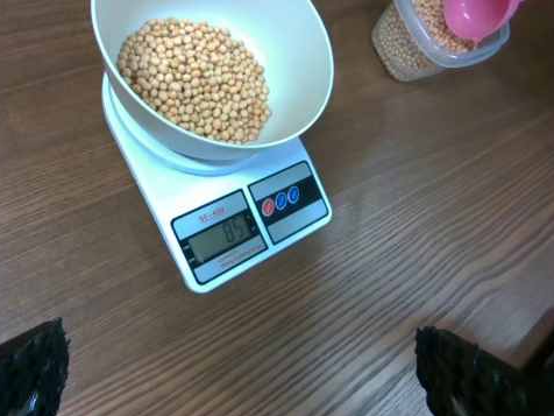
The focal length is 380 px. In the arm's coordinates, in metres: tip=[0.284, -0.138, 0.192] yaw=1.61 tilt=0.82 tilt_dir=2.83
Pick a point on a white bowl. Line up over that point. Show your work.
White bowl: at (279, 28)
Spot straight below the gripper: (153, 332)
Error right in the picture ≈ 0.073 m
Error up in the picture ≈ 0.237 m
Picture right, in the arm's axes = (cos(yaw), sin(yaw)) = (cos(1.61), sin(1.61)) = (-0.039, 0.999)
Picture up, in the arm's axes = (-sin(yaw), cos(yaw)) = (-0.999, -0.039)
Move = error right * picture right + error up * picture up = 0.073 * (-0.039, 0.999) + 0.237 * (-0.999, -0.039) = (-0.240, 0.064) m
New position = tip + move = (0.284, -0.138) + (-0.240, 0.064) = (0.044, -0.074) m
Distance to move = sqrt((-0.240)^2 + 0.064^2) = 0.248 m
Already lined up (within 0.02 m)? 0.248 >= 0.02, so no
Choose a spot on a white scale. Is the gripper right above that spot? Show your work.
White scale: at (235, 209)
Spot straight below the gripper: (153, 332)
Error right in the picture ≈ 0.056 m
Error up in the picture ≈ 0.096 m
Picture right, in the arm's axes = (cos(yaw), sin(yaw)) = (cos(1.61), sin(1.61)) = (-0.039, 0.999)
Picture up, in the arm's axes = (-sin(yaw), cos(yaw)) = (-0.999, -0.039)
Move = error right * picture right + error up * picture up = 0.056 * (-0.039, 0.999) + 0.096 * (-0.999, -0.039) = (-0.098, 0.052) m
New position = tip + move = (0.284, -0.138) + (-0.098, 0.052) = (0.186, -0.086) m
Distance to move = sqrt((-0.098)^2 + 0.052^2) = 0.111 m
Lined up (within 0.02 m)? 0.111 >= 0.02, so no
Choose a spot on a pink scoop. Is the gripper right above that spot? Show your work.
Pink scoop: at (471, 25)
Spot straight below the gripper: (153, 332)
Error right in the picture ≈ 0.284 m
Error up in the picture ≈ 0.300 m
Picture right, in the arm's axes = (cos(yaw), sin(yaw)) = (cos(1.61), sin(1.61)) = (-0.039, 0.999)
Picture up, in the arm's axes = (-sin(yaw), cos(yaw)) = (-0.999, -0.039)
Move = error right * picture right + error up * picture up = 0.284 * (-0.039, 0.999) + 0.300 * (-0.999, -0.039) = (-0.311, 0.272) m
New position = tip + move = (0.284, -0.138) + (-0.311, 0.272) = (-0.027, 0.134) m
Distance to move = sqrt((-0.311)^2 + 0.272^2) = 0.413 m
Lined up (within 0.02 m)? 0.413 >= 0.02, so no
